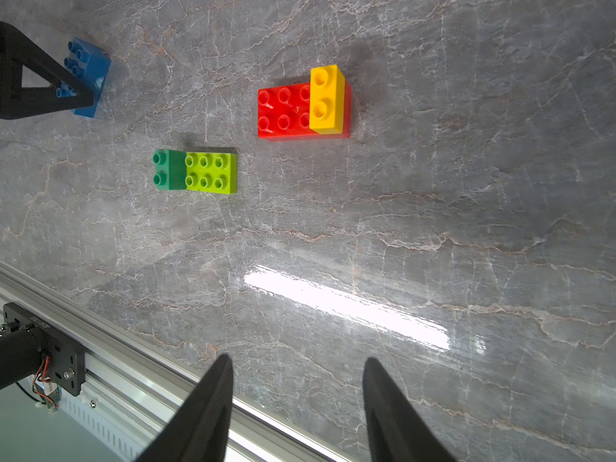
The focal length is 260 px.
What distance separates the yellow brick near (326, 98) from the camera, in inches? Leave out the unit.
5.8

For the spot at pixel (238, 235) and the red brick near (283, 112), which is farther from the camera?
spot at pixel (238, 235)

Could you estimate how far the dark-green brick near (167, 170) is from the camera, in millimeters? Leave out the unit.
210

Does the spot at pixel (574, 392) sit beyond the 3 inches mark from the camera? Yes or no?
yes

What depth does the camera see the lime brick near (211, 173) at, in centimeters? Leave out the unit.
21.6

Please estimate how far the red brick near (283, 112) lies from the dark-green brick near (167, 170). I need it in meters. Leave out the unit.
0.110

